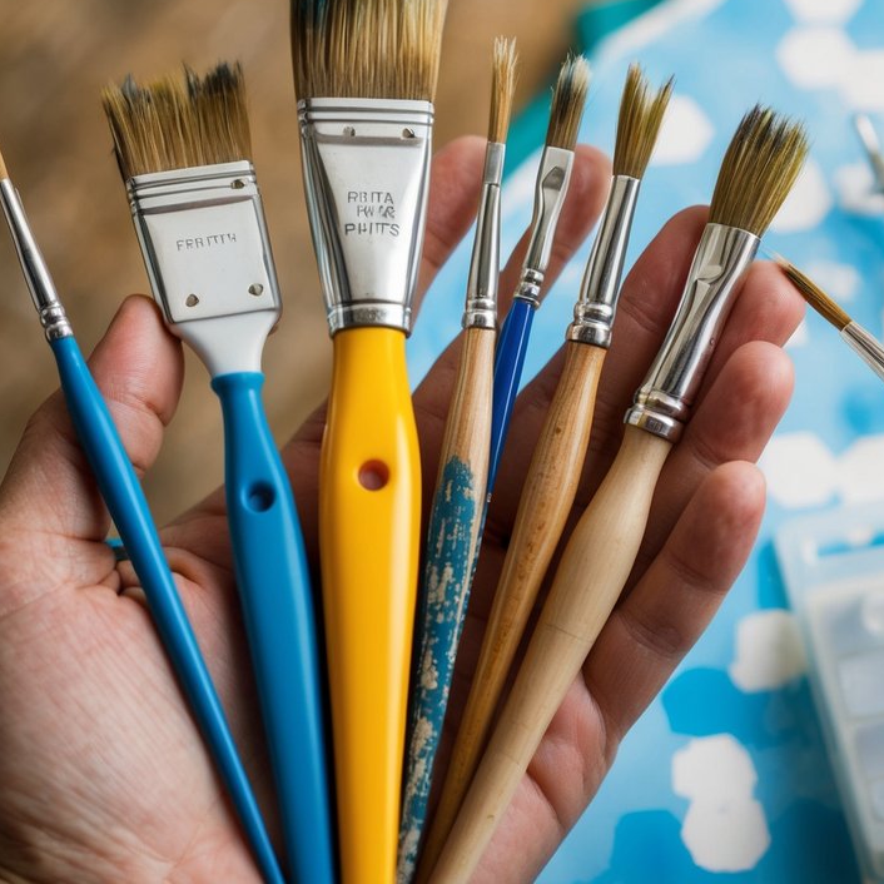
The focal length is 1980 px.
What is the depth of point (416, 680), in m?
0.406
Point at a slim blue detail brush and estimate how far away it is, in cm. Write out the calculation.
Pixel: (537, 247)
Edges: (487, 491), (581, 56)
Apparent size = √((581 - 487)² + (491 - 56)²) = 445 px
Physical size ≈ 9.6 cm
Distance from the camera = focal length × physical size / apparent size = 1980 × 9.6 / 445 = 42.7 cm
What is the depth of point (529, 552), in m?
0.411
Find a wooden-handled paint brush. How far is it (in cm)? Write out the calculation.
Pixel: (557, 446)
Edges: (437, 853), (644, 78)
Apparent size = √((644 - 437)² + (853 - 78)²) = 802 px
Physical size ≈ 16.8 cm
Distance from the camera = focal length × physical size / apparent size = 1980 × 16.8 / 802 = 41.5 cm
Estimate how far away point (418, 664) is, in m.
0.406
